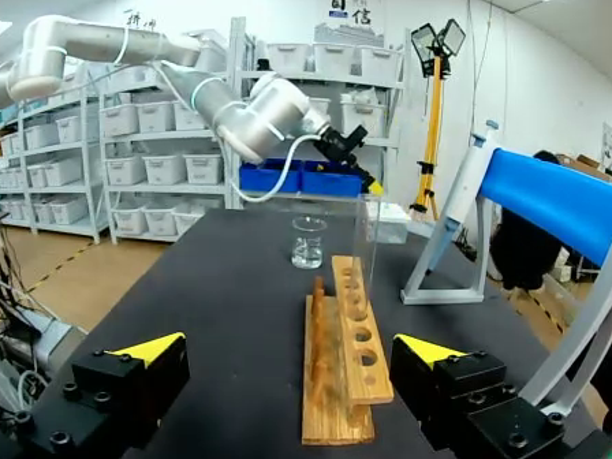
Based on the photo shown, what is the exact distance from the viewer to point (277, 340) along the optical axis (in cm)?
35.4

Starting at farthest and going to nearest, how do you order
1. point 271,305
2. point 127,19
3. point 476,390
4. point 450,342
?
point 127,19 → point 271,305 → point 450,342 → point 476,390

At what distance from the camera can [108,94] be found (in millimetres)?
1905

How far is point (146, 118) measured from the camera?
1.85 m

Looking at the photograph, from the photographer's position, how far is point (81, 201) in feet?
7.76

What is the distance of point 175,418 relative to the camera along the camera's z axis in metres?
0.22

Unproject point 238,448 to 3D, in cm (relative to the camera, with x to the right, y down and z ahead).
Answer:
(-5.9, 20.1, 20.3)

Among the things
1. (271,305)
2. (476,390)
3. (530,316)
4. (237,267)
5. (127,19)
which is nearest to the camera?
(476,390)

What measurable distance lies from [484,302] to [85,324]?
1.83 meters

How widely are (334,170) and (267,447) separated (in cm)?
210.5

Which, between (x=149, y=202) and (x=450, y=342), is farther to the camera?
(x=149, y=202)

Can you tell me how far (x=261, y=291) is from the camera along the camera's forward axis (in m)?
0.46

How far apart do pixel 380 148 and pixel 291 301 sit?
7.205 feet

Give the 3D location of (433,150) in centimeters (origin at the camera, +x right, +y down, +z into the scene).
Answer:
(87.4, -53.7, 178.4)

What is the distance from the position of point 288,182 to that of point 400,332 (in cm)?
163.1

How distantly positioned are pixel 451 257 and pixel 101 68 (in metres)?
2.75

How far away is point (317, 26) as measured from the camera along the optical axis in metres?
2.01

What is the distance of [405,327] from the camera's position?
0.39 meters

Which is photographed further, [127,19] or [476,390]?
[127,19]

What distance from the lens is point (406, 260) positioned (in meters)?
0.60

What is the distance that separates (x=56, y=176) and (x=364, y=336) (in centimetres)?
313.9

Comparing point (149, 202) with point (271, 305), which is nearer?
point (271, 305)

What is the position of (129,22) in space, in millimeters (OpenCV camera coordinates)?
(-1742, -2128, 1934)
